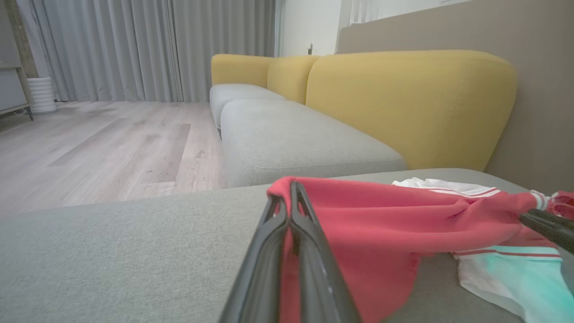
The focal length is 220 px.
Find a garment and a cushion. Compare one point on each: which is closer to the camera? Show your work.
Garment: at (447, 216), depth ≈ 26.0 cm
Cushion: at (285, 140), depth ≈ 70.0 cm
Comparison: 26.0 < 70.0
Answer: garment
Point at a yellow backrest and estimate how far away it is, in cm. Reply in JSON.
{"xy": [427, 99], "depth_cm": 71.0}
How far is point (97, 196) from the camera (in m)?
0.968
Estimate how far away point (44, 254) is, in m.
0.236
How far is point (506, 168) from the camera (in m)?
0.739
